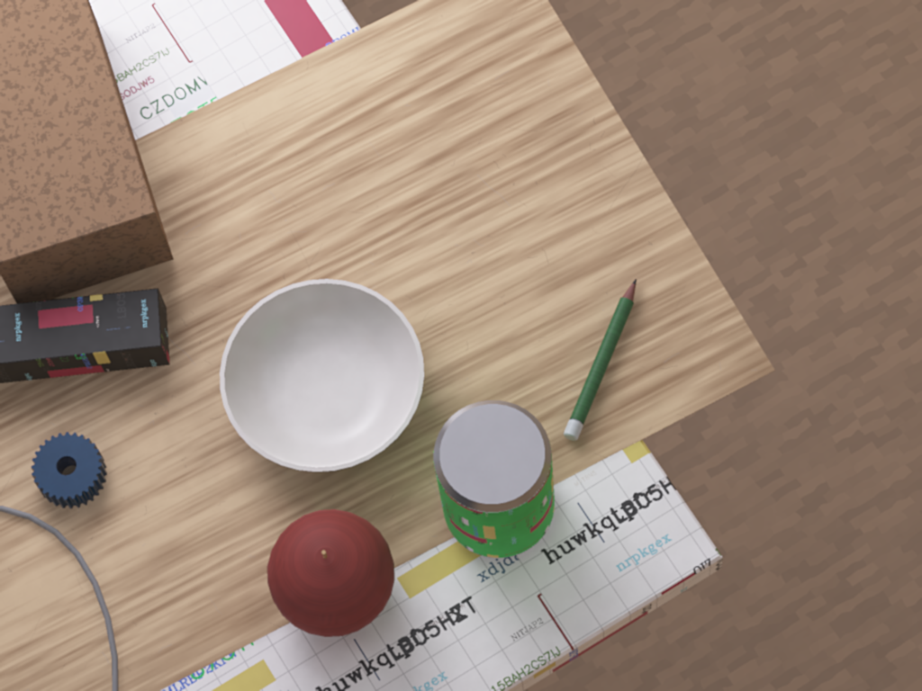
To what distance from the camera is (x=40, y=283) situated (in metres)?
1.831

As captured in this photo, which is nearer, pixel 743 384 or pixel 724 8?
pixel 743 384

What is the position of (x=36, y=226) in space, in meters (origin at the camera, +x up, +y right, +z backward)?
(0.079, -0.281, -1.790)

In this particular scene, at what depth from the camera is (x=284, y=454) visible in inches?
70.46

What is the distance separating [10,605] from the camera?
1783 mm

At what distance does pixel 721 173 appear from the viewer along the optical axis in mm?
2643

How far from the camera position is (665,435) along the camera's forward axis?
8.369 feet

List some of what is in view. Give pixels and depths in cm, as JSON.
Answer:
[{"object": "can", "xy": [495, 478], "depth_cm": 168.1}, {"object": "bowl", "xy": [321, 375], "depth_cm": 182.5}]

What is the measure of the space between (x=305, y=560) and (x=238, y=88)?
382 millimetres

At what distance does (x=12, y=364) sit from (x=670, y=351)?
1.450 ft

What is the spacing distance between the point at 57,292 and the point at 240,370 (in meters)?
0.145

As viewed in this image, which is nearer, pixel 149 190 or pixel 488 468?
pixel 488 468

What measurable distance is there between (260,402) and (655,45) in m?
0.999

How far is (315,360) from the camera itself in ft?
6.001

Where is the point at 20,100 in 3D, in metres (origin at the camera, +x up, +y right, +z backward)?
(0.166, -0.298, -1.823)

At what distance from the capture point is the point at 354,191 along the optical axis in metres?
1.876

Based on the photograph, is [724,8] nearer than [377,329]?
No

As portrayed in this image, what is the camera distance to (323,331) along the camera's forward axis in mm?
1833
